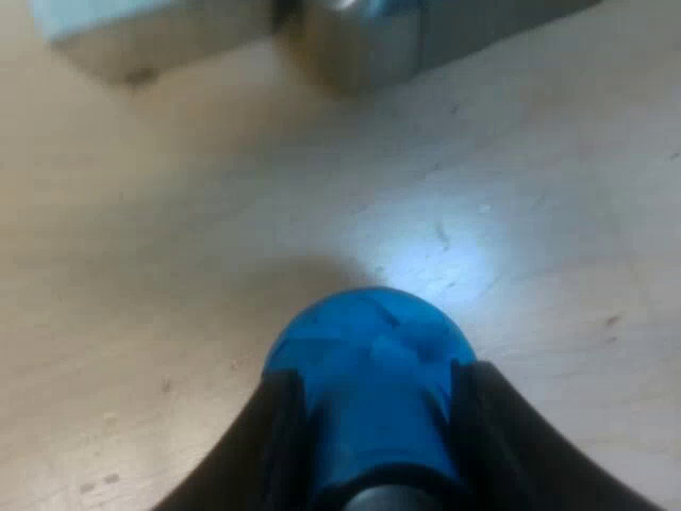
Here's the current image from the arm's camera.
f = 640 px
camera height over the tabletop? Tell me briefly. It's 0.192 m up.
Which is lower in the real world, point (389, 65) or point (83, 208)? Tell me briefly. It's point (83, 208).
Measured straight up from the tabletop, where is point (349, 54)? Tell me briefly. It's 0.032 m up.
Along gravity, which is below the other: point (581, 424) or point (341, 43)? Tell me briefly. Point (581, 424) is lower.
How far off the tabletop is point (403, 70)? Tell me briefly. It's 0.022 m up.
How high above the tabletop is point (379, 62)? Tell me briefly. Its height is 0.030 m.
